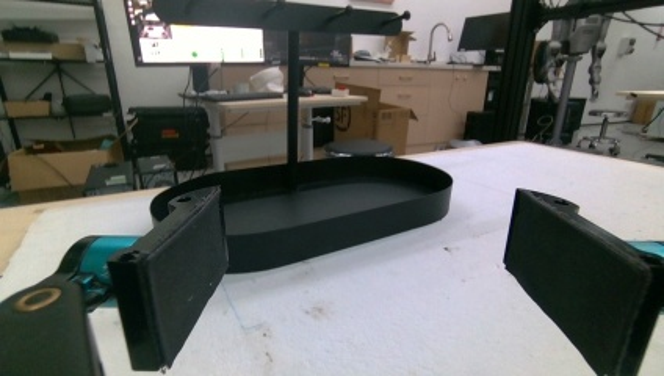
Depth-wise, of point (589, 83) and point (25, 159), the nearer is point (25, 159).
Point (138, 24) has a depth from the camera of 138cm.
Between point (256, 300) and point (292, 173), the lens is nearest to point (256, 300).
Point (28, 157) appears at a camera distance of 194cm.
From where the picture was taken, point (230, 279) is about 23cm away.
